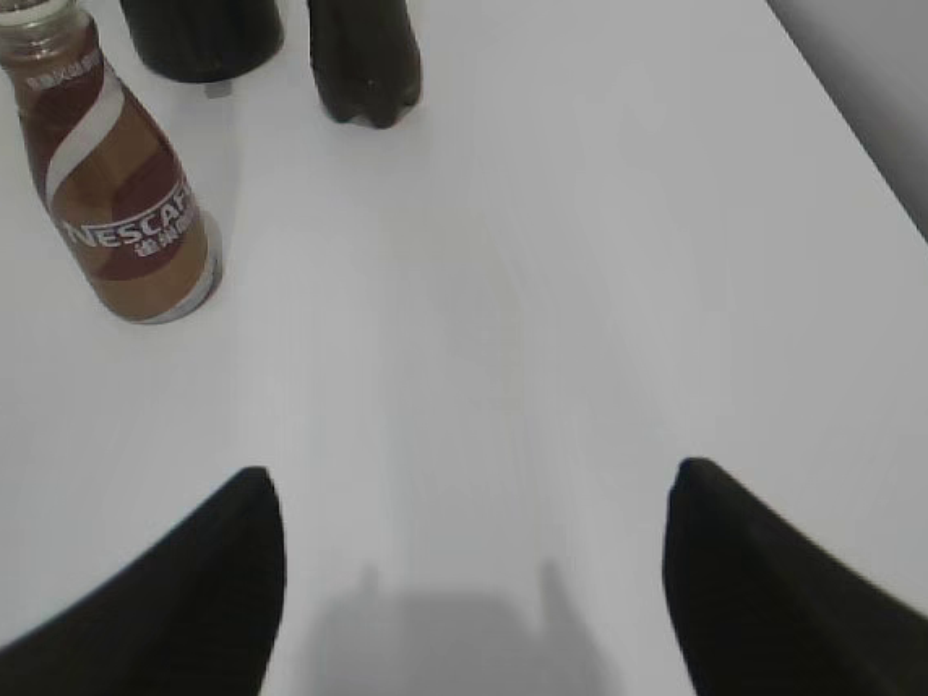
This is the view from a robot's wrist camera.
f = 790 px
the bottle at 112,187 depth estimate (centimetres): 30.3
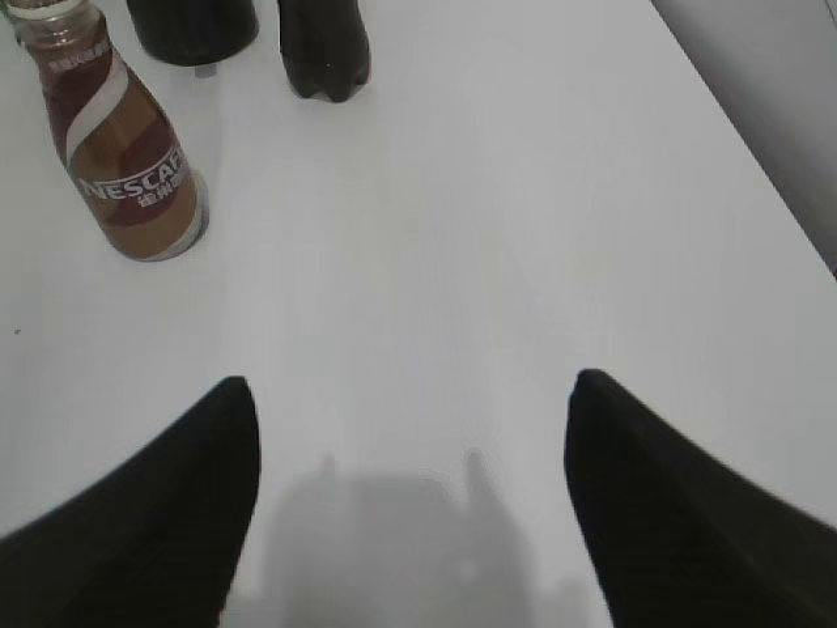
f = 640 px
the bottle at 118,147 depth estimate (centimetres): 30.1
